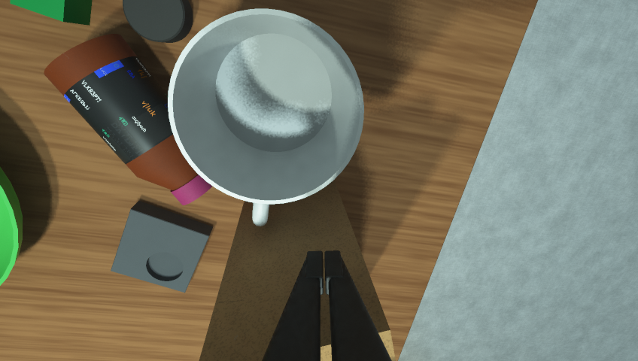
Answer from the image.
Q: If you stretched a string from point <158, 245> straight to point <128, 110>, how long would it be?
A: Around 123 mm.
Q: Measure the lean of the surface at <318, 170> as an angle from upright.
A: Around 1 deg.
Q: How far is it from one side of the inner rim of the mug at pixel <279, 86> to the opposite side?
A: Around 94 mm.
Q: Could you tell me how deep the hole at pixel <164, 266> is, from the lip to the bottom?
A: Around 5 mm.
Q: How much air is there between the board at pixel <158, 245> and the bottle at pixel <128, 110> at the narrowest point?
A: Around 29 mm.
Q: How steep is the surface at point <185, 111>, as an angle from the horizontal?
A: Around 90 deg.
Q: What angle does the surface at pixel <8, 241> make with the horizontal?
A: Around 42 deg.
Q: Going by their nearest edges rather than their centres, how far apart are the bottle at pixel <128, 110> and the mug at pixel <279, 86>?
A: Around 14 mm.
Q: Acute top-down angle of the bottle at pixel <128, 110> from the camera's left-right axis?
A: Around 60 deg.
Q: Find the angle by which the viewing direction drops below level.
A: Around 67 deg.
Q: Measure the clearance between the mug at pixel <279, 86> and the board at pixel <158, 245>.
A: Around 61 mm.
